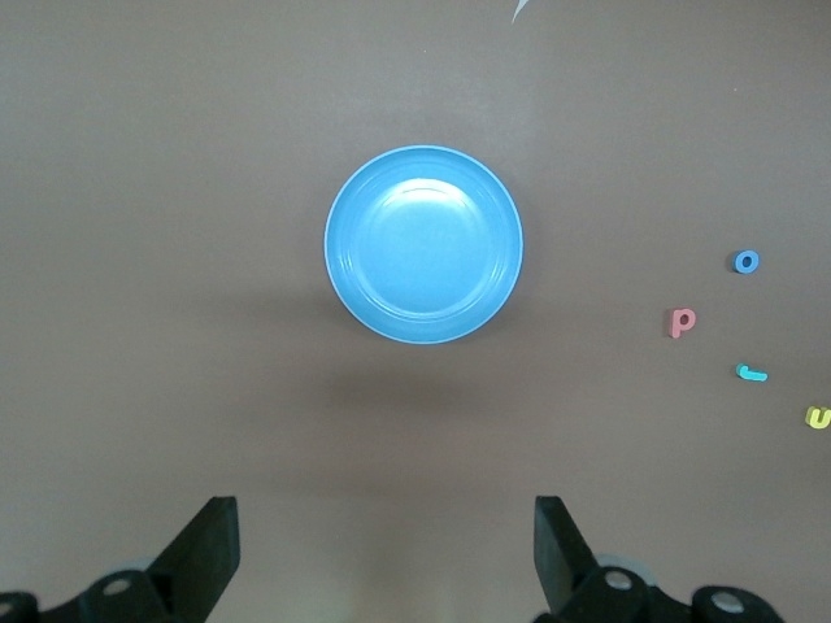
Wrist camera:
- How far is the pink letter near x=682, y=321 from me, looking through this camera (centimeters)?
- Approx. 54.8cm
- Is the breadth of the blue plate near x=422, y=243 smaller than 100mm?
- Nope
